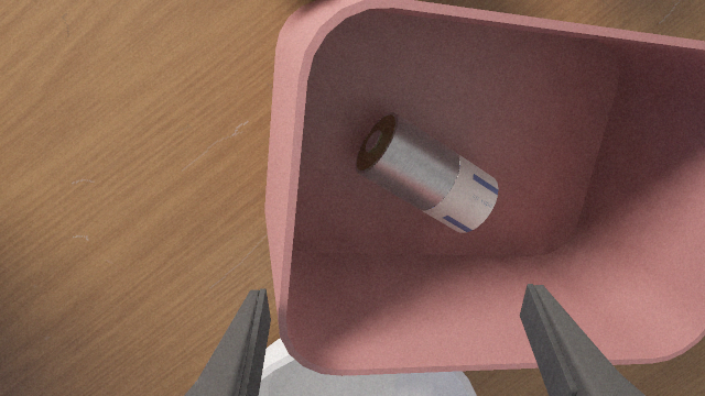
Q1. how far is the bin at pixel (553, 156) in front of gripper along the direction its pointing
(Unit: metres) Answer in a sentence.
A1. The approach depth from the fingertips to the bin at pixel (553, 156) is about 0.098 metres.

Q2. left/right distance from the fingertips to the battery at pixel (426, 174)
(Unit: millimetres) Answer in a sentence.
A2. The sideways correction needed to align the end effector with the battery at pixel (426, 174) is 16 millimetres to the right.

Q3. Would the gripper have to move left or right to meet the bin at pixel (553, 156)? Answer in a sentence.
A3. To center on the bin at pixel (553, 156), the arm must translate right.

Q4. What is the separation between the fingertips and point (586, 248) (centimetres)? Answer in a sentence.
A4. Point (586, 248) is located 13.3 centimetres from the end effector's fingertips.

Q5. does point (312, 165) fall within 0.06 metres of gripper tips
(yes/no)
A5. no

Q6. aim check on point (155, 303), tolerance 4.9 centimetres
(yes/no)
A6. no

